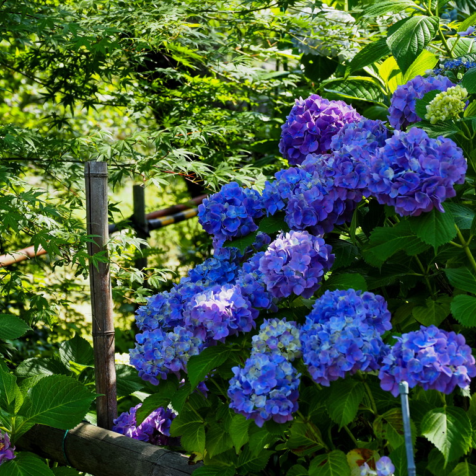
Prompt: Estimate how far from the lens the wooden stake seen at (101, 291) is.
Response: ~1.84 meters.

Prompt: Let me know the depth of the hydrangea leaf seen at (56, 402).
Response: ~1.63 meters.

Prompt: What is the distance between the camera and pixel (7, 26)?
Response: ~1.99 meters.

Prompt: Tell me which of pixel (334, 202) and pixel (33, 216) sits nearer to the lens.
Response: Pixel (334, 202).

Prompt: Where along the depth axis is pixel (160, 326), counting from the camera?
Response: ~1.56 meters.

